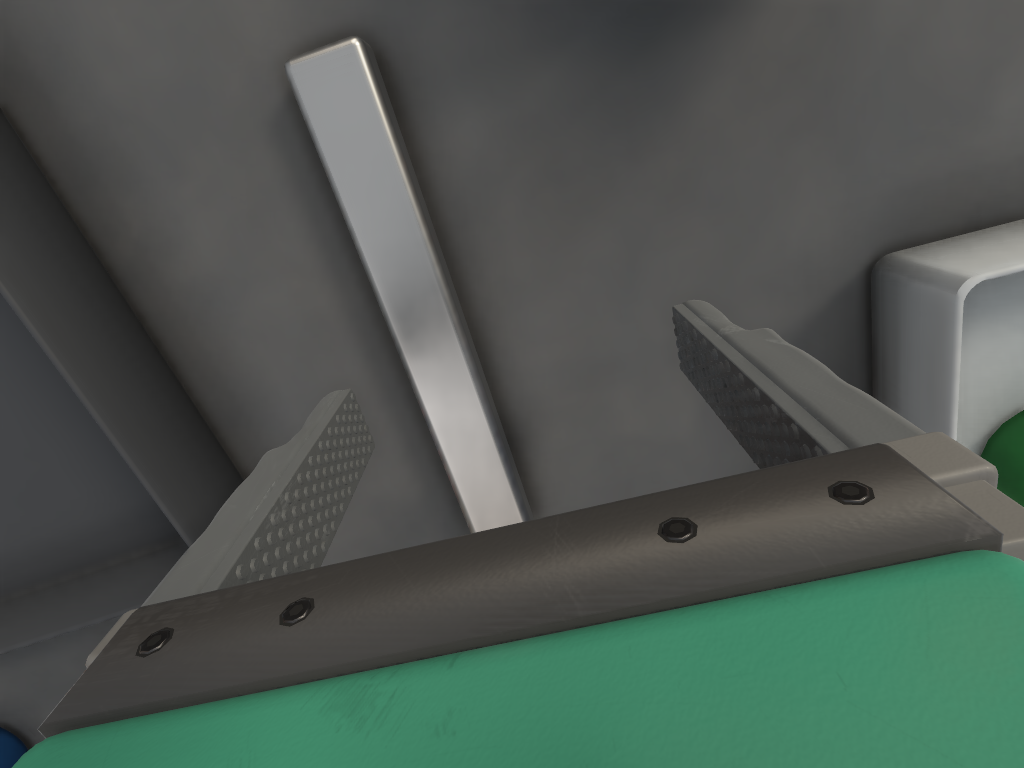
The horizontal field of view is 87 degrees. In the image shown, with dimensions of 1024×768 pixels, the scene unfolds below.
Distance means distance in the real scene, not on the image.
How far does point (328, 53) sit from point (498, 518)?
0.647ft

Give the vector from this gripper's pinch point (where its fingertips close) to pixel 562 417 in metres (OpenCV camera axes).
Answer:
(0.022, 0.017, 0.069)

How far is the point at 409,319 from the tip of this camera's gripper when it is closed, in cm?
5.9

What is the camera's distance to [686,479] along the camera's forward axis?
0.880 feet

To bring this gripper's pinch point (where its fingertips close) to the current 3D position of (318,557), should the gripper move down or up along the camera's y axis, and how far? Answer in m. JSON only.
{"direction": "down", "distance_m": 0.046}

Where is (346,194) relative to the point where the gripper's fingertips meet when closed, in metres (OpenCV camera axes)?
(-0.062, -0.068, 0.014)

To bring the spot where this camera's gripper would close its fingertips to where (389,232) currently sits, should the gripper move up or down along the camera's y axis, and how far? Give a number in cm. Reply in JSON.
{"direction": "up", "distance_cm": 5.6}

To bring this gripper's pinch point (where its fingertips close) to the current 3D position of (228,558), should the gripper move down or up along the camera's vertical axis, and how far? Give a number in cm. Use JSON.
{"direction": "down", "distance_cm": 3.7}

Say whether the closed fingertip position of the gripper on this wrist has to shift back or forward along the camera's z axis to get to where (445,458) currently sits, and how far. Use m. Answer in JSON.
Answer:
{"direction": "forward", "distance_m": 0.057}

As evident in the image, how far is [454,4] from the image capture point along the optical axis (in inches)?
7.58

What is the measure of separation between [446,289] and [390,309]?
0.078 ft

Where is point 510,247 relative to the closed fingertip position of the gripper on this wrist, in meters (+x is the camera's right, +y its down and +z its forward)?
(-0.002, -0.055, 0.039)

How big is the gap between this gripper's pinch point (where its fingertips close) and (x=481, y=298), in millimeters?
61

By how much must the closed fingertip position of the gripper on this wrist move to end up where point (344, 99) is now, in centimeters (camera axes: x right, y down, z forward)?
(-6.0, -9.7, 0.2)

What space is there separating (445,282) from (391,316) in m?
0.026

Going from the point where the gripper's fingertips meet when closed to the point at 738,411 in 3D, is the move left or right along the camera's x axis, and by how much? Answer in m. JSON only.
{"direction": "right", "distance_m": 0.053}

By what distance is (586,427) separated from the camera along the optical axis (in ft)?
0.843

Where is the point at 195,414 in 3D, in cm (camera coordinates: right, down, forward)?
(-14.4, 1.4, 24.6)

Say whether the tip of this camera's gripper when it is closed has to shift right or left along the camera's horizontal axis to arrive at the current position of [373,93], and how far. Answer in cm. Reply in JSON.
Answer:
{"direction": "left", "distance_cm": 4.9}

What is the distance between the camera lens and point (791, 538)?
60mm
